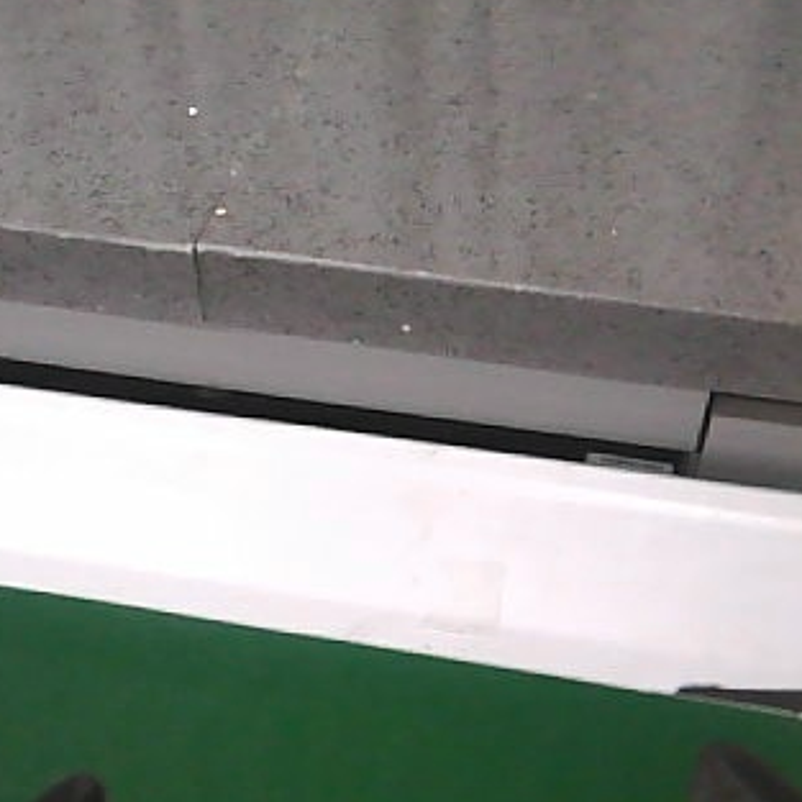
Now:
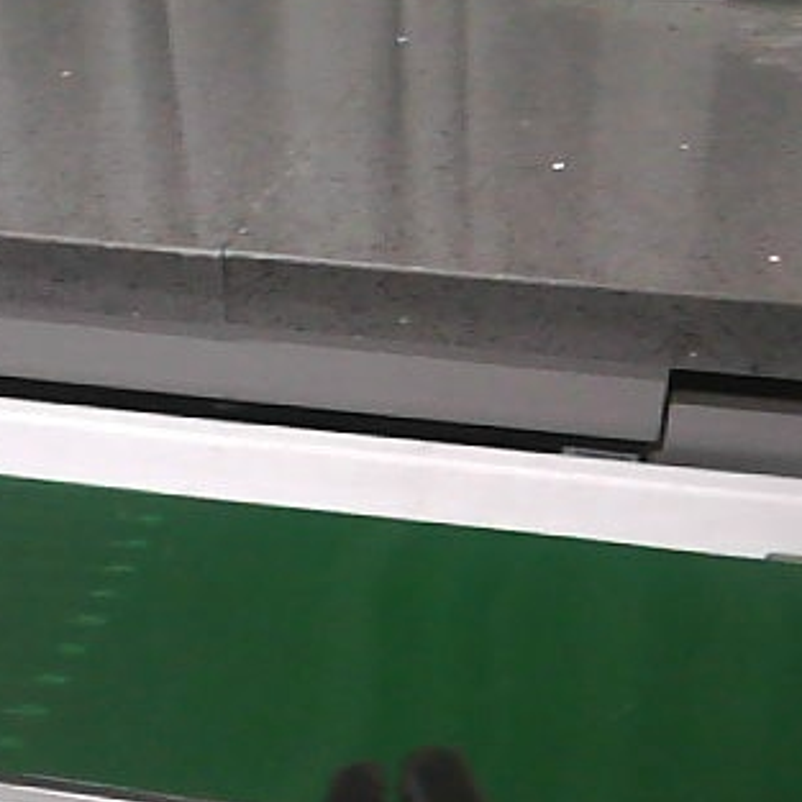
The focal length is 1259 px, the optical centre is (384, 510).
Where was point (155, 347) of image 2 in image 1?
[125, 336]
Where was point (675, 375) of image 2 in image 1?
[716, 397]
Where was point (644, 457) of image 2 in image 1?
[679, 468]
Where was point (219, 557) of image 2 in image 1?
[184, 709]
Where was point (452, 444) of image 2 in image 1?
[461, 450]
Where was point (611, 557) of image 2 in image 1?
[634, 712]
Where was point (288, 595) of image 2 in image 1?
[261, 772]
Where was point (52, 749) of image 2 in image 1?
out of view
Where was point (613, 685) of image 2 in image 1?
out of view
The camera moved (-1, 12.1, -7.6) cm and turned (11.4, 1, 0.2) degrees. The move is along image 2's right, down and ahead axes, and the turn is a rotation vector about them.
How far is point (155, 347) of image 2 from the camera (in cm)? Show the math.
In image 1: (125, 336)
Lens distortion: small
Corrected for the turn = (125, 336) rotated by (-11.4, -1, -0.2) degrees = (104, 588)
Parallax in y = 588 − 347 = 241 px
Pixels from centre = 588 − 510 = 78 px
Depth = (focal length × move down − pixels from centre × move ahead) / parallax = (1259 × 12.1 − 78 × (-7.6)) / 241 = (15233.9 − (-592.8)) / 241 = 15826.7 / 241 = 65.7 cm
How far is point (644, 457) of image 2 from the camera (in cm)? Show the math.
In image 1: (679, 468)
Lens distortion: small
Corrected for the turn = (679, 468) rotated by (-11.4, -1, -0.2) degrees = (660, 719)
Parallax in y = 719 − 457 = 262 px
Pixels from centre = 719 − 510 = 209 px
Depth = (focal length × move down − pixels from centre × move ahead) / parallax = (1259 × 12.1 − 209 × (-7.6)) / 262 = (15233.9 − (-1588.4)) / 262 = 16822.3 / 262 = 64.2 cm
